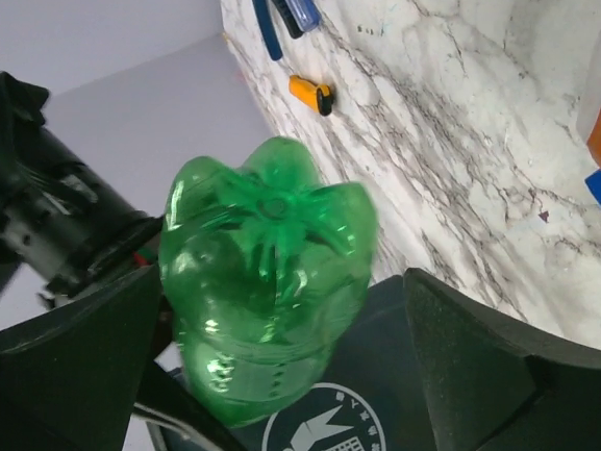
Q1. Report the point-to-point distance between the spot at (327, 243) and the spot at (100, 196). Report lengths in cm.
A1. 13.8

Q2. What's the camera-distance offset of the spot at (310, 394) beyond the spot at (519, 6) (cm)?
A2. 23.0

Q3. Give the depth of the spot at (266, 310) relative to the camera. Report lengths in cm.
A3. 11.1

Q4. Distance of the spot at (100, 196) from the lens (cm)?
A4. 20.1

Q5. Which is farther out, the spot at (327, 243) or the spot at (466, 76)?
A5. spot at (466, 76)

Q6. what's the real distance the spot at (266, 310) to the spot at (431, 300)
Report lengths in cm.
A6. 4.8

Q7. Estimate the distance that separates the spot at (310, 394) and the spot at (519, 6). Report lengths in cm.
A7. 39.3

